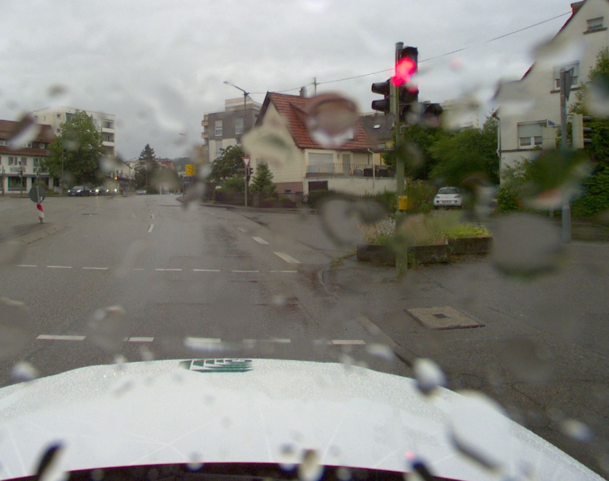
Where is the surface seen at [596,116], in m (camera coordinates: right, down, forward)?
(12.46, -5.54, 22.68)

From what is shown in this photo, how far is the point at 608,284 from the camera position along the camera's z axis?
696 centimetres

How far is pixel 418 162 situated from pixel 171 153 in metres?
33.4

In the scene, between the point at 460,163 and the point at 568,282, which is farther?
the point at 460,163

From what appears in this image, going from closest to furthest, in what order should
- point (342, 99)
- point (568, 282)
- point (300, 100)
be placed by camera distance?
point (568, 282), point (300, 100), point (342, 99)

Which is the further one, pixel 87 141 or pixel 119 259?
pixel 87 141

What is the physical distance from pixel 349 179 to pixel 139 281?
2674 centimetres

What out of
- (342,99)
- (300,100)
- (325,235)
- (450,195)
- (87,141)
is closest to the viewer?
(325,235)

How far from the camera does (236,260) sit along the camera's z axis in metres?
9.37

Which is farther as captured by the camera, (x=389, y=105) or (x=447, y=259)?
(x=447, y=259)

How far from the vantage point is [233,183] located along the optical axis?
36.9 m

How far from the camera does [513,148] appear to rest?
27.0m

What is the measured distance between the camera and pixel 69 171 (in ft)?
213

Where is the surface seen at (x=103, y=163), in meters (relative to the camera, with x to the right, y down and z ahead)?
(-33.34, -12.38, 69.30)

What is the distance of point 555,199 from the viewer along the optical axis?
77.2 feet

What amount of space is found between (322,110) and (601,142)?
19196mm

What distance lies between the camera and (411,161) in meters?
43.2

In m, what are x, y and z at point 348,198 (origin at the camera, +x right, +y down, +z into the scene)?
(2.40, -2.62, 28.91)

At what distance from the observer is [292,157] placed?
3492 cm

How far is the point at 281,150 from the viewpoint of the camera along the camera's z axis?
118ft

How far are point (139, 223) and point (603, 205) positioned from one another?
784 inches

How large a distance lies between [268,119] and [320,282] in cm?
3157

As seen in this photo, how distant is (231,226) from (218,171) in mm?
26534
